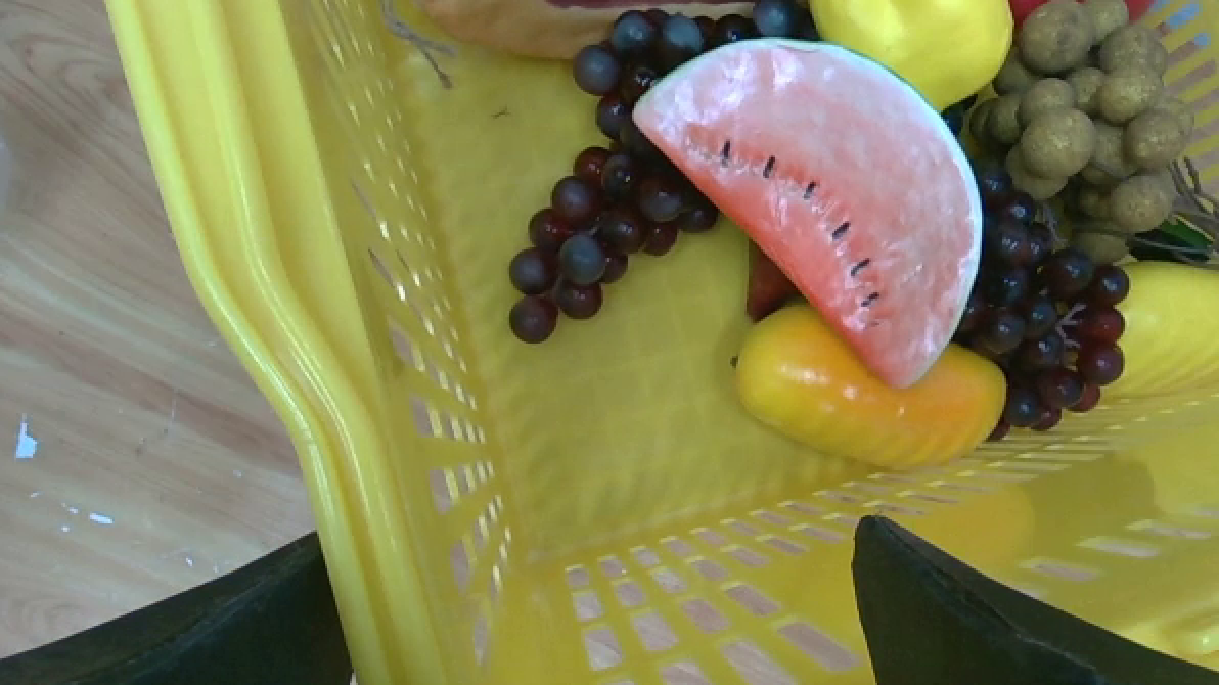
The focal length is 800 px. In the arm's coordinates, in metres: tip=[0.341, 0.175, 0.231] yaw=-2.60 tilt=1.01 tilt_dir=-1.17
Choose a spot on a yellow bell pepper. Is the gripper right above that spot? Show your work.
Yellow bell pepper: at (925, 9)
Where the gripper would land: (530, 537)
Gap right in the image ≈ 0.135 m
Gap up in the image ≈ 0.198 m
Image right, in the arm's axes = (cos(yaw), sin(yaw)) = (cos(-2.60), sin(-2.60)) = (-0.857, -0.516)
Image up, in the arm's axes = (-sin(yaw), cos(yaw)) = (0.516, -0.857)
Move = gap right × image right + gap up × image up = 0.135 × (-0.857, -0.516) + 0.198 × (0.516, -0.857) = (-0.014, -0.239) m
Target = tip + move = (0.341, 0.175) + (-0.014, -0.239) = (0.327, -0.064) m
Distance to move = √((-0.014)² + (-0.239)²) = 0.239 m
Lined up (within 0.02 m)? 0.239 ≥ 0.02, so no
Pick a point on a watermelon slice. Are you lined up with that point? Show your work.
Watermelon slice: at (806, 140)
Where the gripper would land: (530, 537)
Gap right in the image ≈ 0.092 m
Gap up in the image ≈ 0.147 m
Image right, in the arm's axes = (cos(yaw), sin(yaw)) = (cos(-2.60), sin(-2.60)) = (-0.857, -0.516)
Image up, in the arm's axes = (-sin(yaw), cos(yaw)) = (0.516, -0.857)
Move = gap right × image right + gap up × image up = 0.092 × (-0.857, -0.516) + 0.147 × (0.516, -0.857) = (-0.003, -0.173) m
Target = tip + move = (0.341, 0.175) + (-0.003, -0.173) = (0.338, 0.002) m
Distance to move = √((-0.003)² + (-0.173)²) = 0.173 m
Lined up (within 0.02 m)? 0.173 ≥ 0.02, so no
